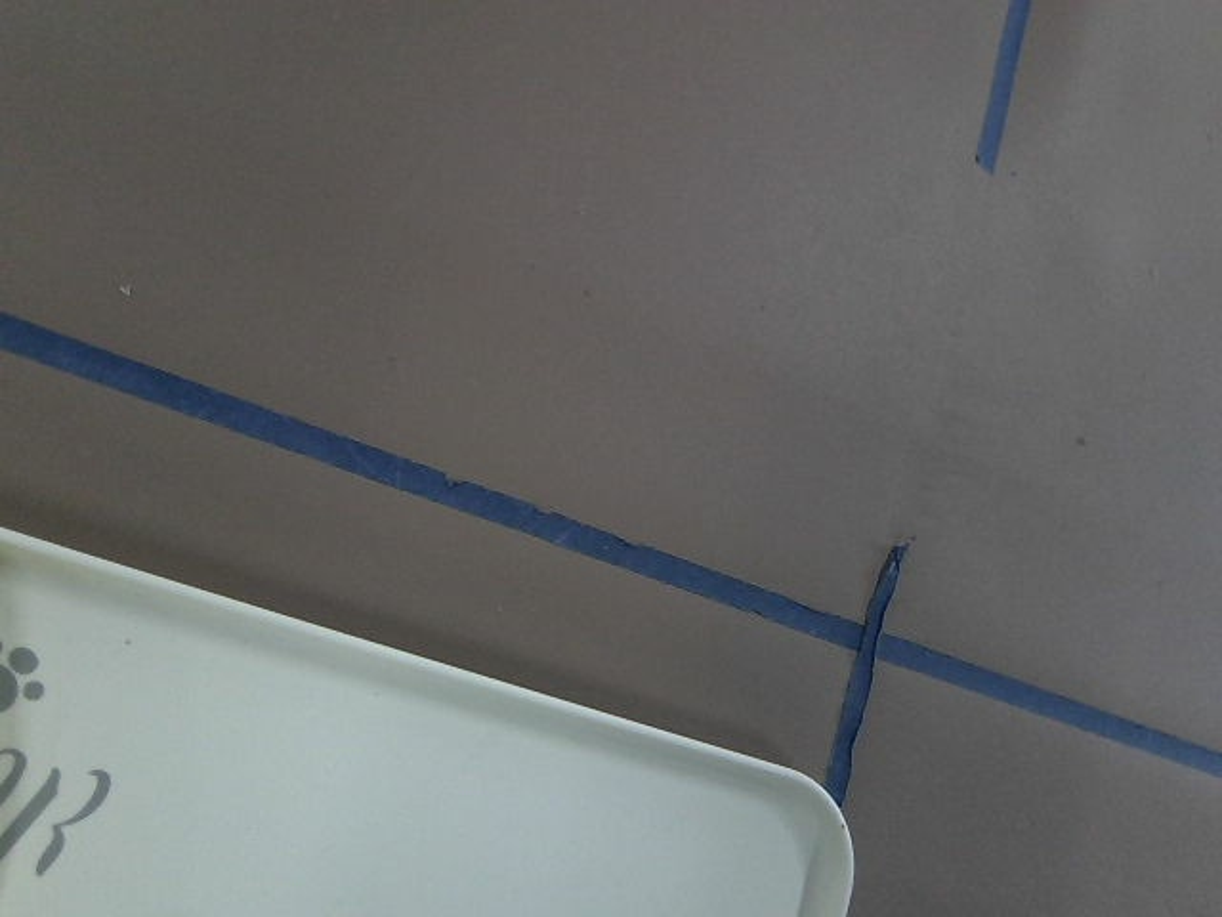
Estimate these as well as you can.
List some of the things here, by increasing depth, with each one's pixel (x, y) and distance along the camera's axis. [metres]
white plastic tray: [168, 749], 0.250 m
blue tape strip: [23, 339], 0.252 m
blue tape strip: [860, 681], 0.328 m
blue tape strip: [919, 658], 0.337 m
blue tape strip: [993, 121], 0.378 m

